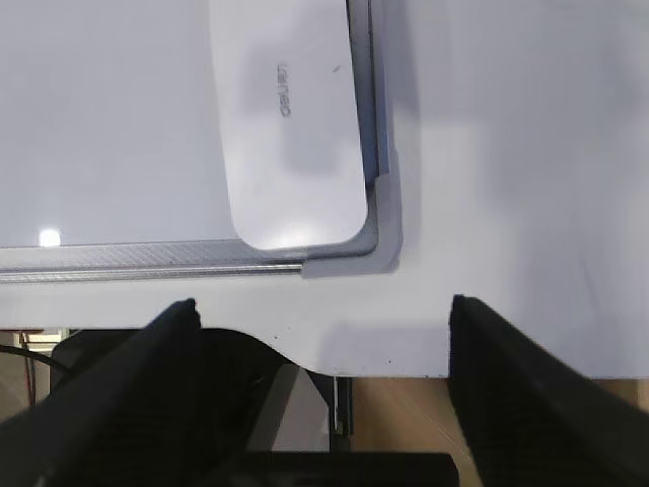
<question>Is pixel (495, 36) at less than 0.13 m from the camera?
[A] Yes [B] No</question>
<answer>[B] No</answer>
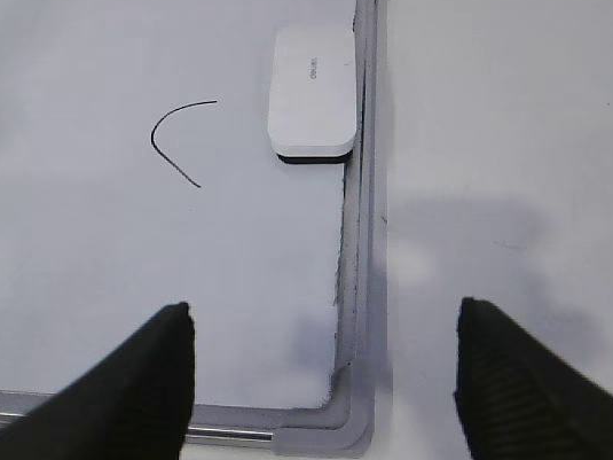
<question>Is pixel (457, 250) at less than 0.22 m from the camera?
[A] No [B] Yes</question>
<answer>[A] No</answer>
